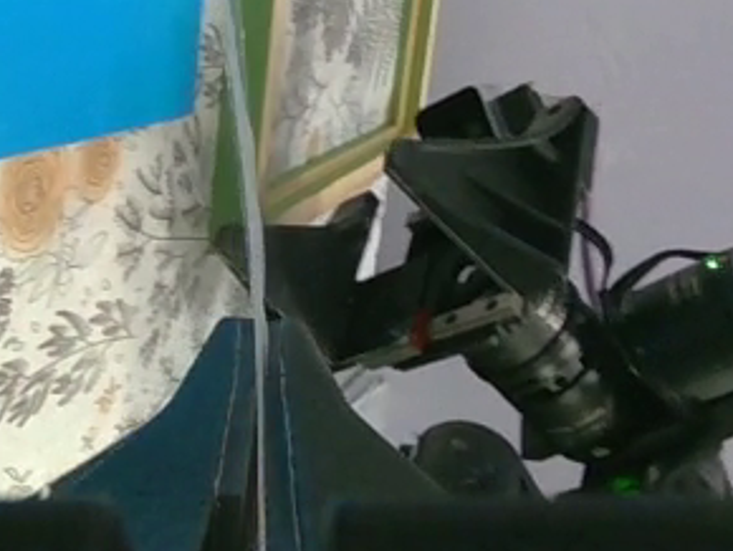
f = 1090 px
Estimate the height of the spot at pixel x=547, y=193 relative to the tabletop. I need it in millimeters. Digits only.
144
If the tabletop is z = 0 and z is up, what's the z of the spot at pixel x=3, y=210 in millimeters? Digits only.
0
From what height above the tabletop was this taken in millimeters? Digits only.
177
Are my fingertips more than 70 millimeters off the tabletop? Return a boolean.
True
